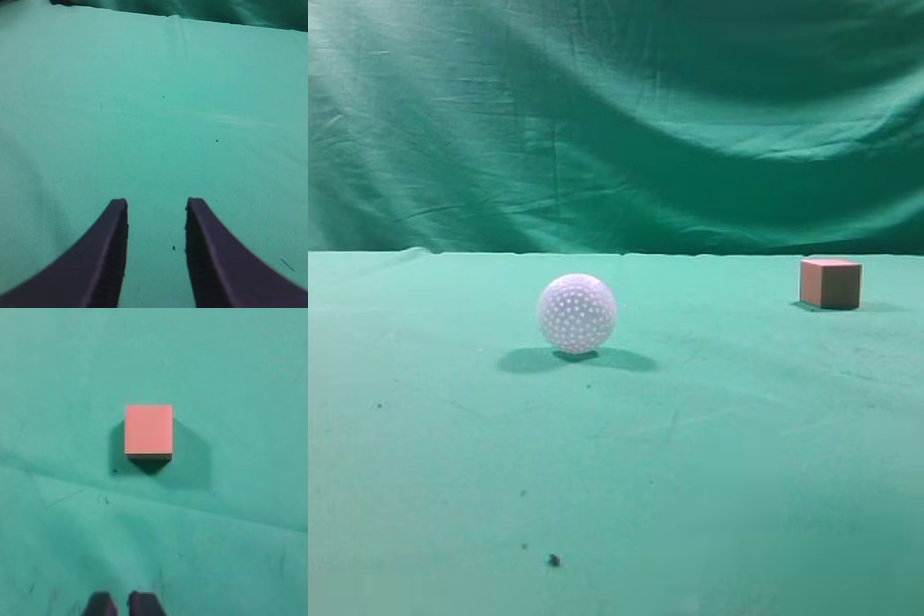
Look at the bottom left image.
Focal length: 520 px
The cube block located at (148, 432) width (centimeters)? around 3.2 cm
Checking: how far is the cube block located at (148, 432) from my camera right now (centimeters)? around 34.0 cm
